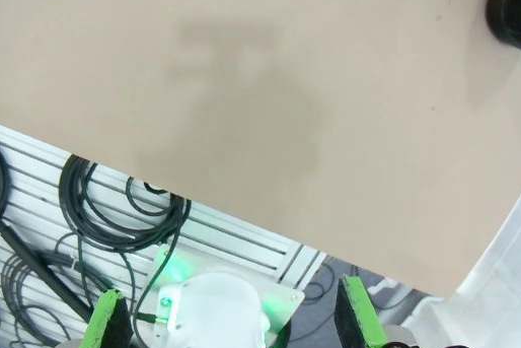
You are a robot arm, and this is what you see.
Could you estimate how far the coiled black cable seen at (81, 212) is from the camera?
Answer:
20 in
